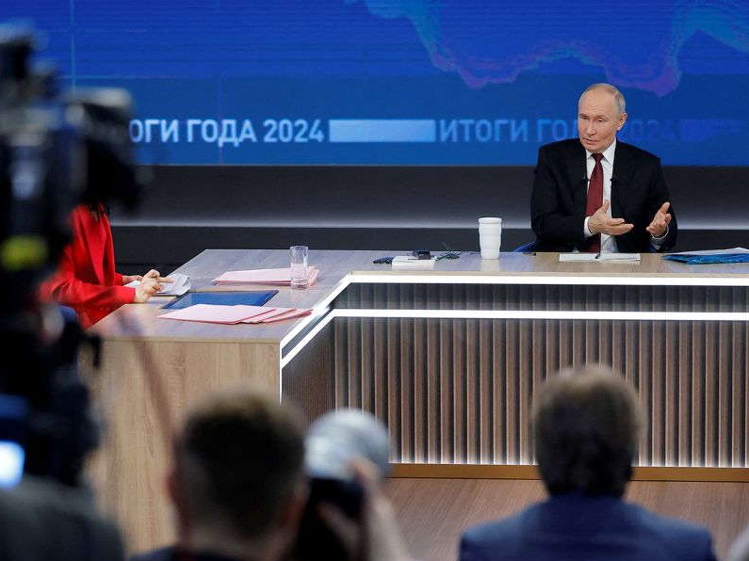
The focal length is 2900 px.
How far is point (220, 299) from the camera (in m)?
8.88
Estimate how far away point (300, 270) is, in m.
9.27
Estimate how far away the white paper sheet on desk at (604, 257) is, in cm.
1010.9
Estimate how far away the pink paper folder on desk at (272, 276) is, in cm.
946.9
